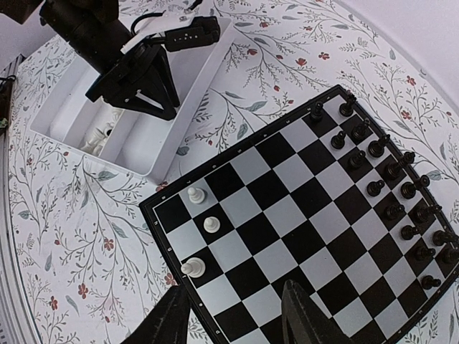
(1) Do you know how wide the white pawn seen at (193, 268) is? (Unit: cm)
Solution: 1.9 centimetres.
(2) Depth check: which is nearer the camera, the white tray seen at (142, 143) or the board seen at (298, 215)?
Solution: The board.
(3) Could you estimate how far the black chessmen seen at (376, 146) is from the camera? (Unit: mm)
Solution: 231 millimetres.
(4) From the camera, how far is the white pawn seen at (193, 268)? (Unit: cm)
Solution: 21.3 centimetres.
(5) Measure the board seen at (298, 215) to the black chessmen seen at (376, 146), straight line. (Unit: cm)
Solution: 11.5 centimetres.
